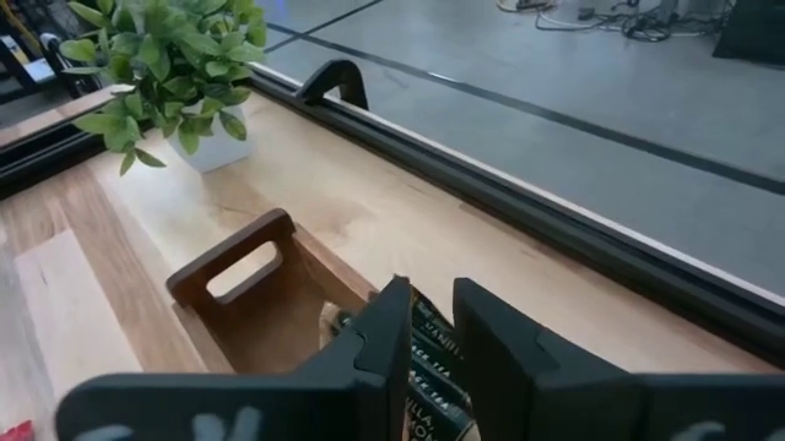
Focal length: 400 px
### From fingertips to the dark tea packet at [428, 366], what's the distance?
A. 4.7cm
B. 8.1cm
A

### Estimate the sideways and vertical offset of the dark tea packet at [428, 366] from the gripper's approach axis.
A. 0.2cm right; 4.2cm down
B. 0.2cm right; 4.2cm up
A

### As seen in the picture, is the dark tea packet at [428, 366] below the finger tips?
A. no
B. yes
B

